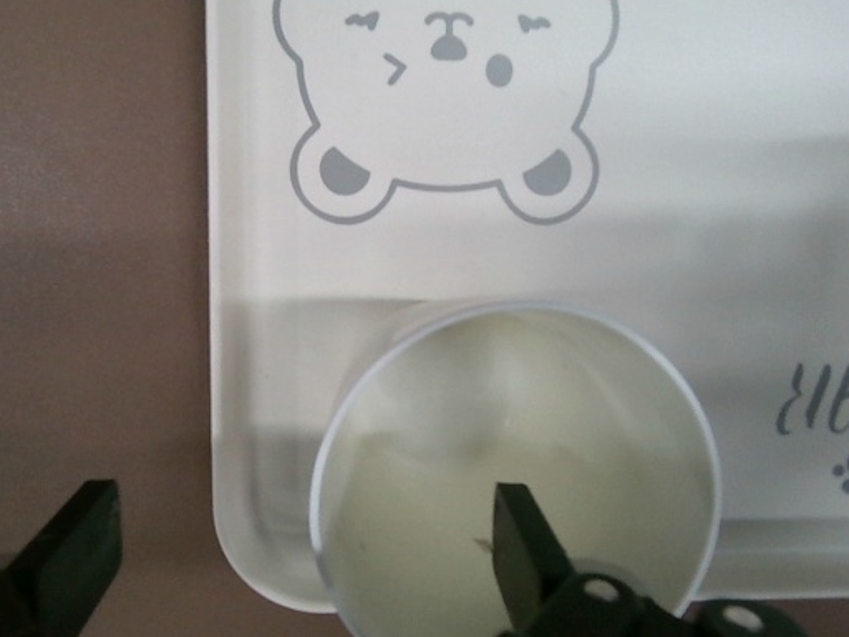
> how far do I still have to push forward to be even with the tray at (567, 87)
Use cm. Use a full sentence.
Looking down the gripper's axis, the fingertips are behind the tray at (567, 87) by 4.1 centimeters.
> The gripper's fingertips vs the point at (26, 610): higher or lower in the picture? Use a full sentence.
The gripper's fingertips are higher in the picture.
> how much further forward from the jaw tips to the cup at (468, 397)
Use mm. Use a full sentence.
The approach-axis offset between the TCP and the cup at (468, 397) is 35 millimeters.
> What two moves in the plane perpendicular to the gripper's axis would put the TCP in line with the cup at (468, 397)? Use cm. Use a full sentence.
The alignment correction needed for the cup at (468, 397) in the tool frame is 4.7 centimeters to the right and 2.2 centimeters up.
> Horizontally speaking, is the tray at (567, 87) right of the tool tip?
yes
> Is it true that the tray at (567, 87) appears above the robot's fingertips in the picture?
Yes.
